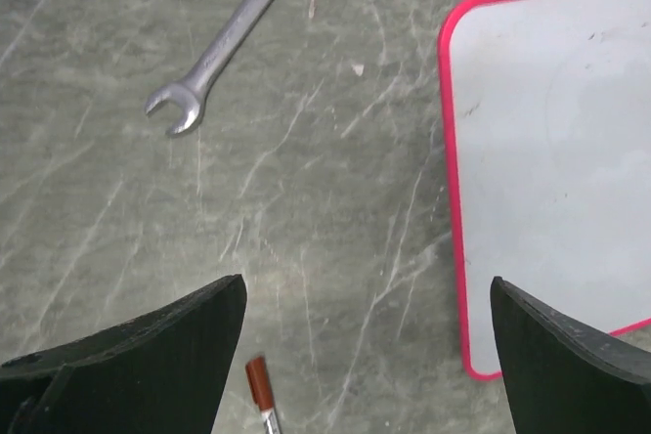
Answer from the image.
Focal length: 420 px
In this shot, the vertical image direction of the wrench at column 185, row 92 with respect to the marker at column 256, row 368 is up.
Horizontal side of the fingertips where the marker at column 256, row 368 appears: left
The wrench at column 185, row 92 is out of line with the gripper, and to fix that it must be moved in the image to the right.
